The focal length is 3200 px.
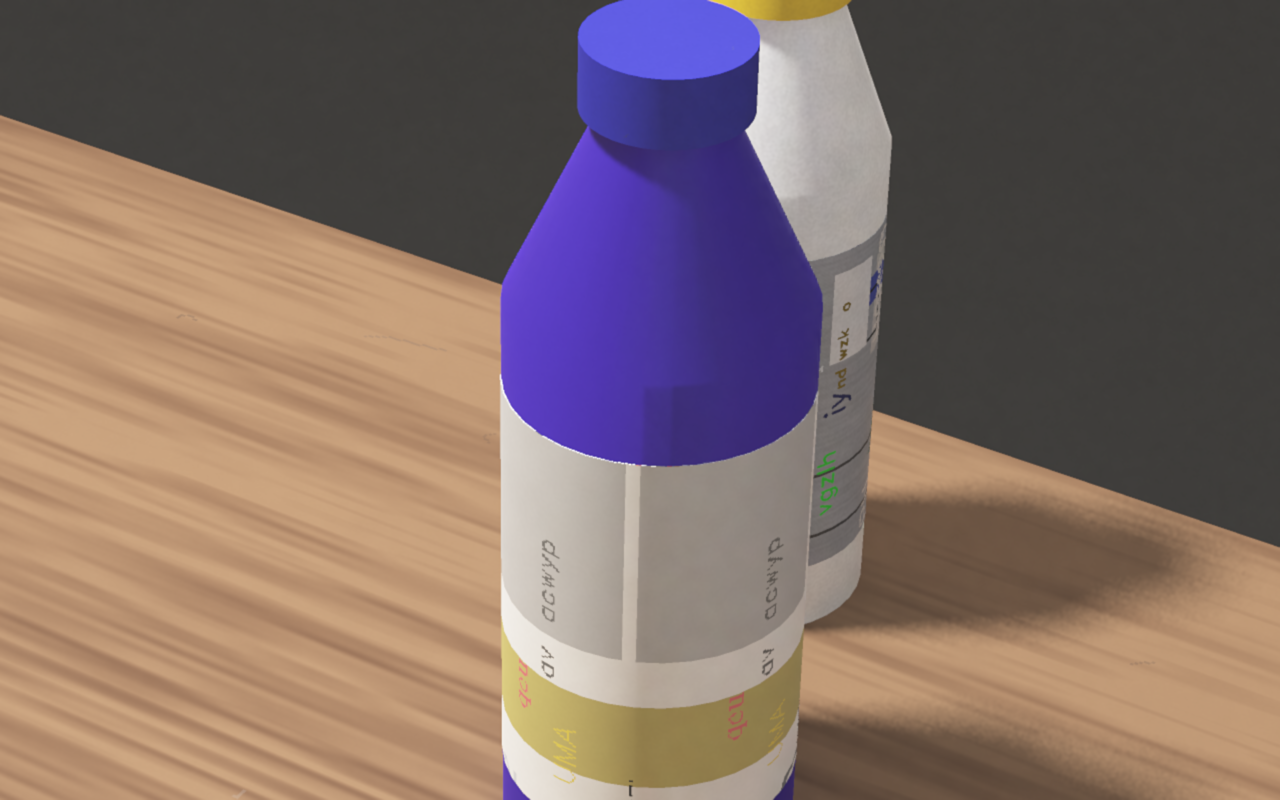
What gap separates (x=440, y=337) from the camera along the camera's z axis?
0.755 m

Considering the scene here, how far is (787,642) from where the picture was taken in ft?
1.899

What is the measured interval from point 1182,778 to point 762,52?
16.5cm

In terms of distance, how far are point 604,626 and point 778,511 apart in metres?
0.037

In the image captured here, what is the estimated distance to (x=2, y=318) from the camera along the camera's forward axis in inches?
29.85

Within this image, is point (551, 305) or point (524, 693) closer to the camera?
point (551, 305)

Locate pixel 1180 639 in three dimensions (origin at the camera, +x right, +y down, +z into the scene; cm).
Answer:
(11.2, 5.0, 66.4)

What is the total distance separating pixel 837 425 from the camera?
64.2cm

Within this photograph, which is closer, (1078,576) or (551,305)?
(551,305)

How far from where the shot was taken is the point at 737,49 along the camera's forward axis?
0.523 m

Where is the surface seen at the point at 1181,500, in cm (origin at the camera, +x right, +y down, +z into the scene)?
(35.4, 6.6, 209.2)

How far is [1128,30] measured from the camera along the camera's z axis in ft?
8.696

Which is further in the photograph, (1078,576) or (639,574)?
(1078,576)

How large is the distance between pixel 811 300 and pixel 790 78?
69mm

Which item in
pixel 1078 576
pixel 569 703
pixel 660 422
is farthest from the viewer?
pixel 1078 576

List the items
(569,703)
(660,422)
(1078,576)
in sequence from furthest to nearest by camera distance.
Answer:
(1078,576) → (569,703) → (660,422)

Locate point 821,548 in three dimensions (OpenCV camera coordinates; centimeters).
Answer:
(3.7, 3.0, 65.7)

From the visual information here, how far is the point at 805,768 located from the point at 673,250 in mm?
142

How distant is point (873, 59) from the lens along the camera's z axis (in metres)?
2.599

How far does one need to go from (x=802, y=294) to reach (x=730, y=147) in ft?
0.101

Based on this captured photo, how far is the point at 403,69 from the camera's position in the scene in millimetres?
2568

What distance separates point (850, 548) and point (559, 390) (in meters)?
0.143

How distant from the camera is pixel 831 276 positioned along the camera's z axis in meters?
0.620
